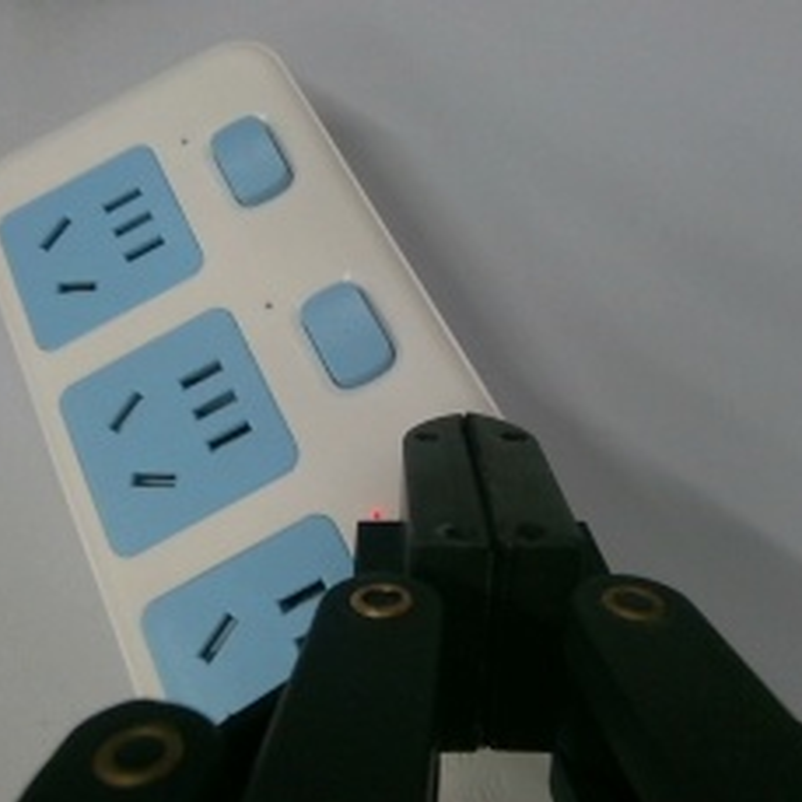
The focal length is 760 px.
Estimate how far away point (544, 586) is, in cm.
7.5
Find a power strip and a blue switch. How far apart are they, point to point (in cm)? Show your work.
Power strip: at (239, 351), depth ~ 12.9 cm
Blue switch: at (246, 152), depth ~ 14.1 cm
Difference across the image ~ 3.8 cm
Depth difference = 14.1 - 12.9 = 1.2 cm
Distance = sqrt(difference across the image**2 + depth difference**2) = sqrt(3.8**2 + 1.2**2) = 4.0 cm
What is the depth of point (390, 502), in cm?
11.3
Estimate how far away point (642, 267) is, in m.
0.15
